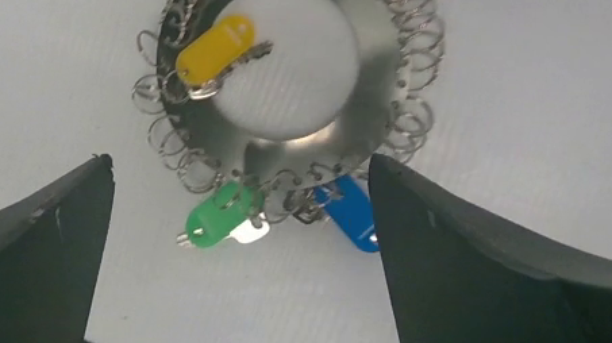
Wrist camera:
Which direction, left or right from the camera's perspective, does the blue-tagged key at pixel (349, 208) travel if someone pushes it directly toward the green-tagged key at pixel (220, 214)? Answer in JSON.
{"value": "left"}
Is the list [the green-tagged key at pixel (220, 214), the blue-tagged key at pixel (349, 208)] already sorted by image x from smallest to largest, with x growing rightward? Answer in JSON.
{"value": "yes"}
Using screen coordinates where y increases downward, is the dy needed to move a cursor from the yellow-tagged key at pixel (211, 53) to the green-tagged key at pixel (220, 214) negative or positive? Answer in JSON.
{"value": "positive"}
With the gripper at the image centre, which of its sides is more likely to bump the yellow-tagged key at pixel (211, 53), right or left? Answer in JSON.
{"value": "left"}
